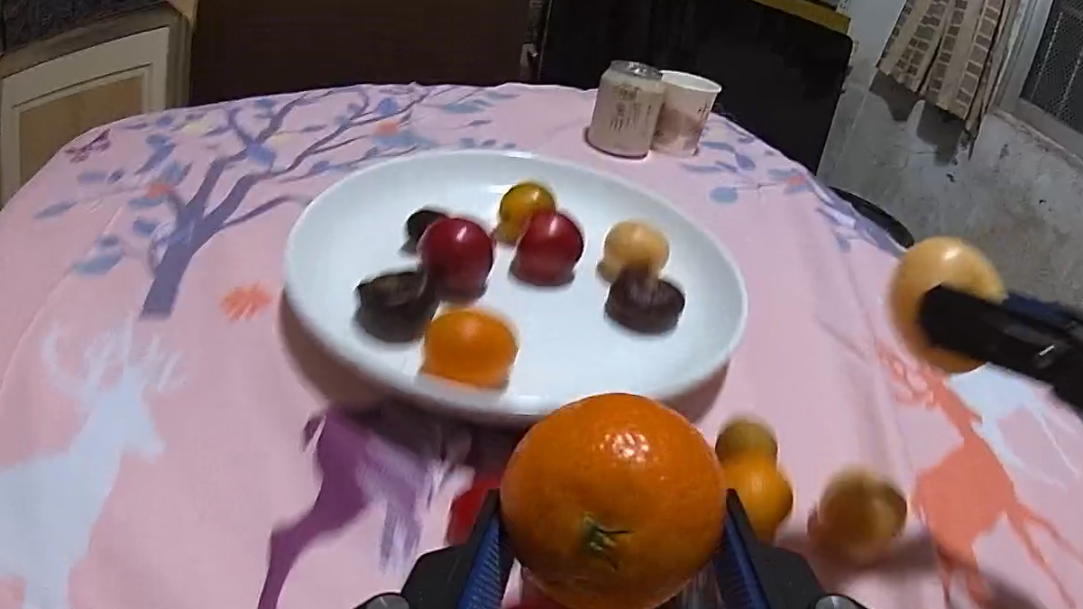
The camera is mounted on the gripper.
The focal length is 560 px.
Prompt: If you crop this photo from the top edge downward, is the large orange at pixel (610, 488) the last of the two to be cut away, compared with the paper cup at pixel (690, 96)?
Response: Yes

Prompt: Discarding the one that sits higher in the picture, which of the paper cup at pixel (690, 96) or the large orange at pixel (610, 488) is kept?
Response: The large orange

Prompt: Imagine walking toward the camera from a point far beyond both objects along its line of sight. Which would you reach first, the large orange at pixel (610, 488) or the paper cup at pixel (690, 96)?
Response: The paper cup

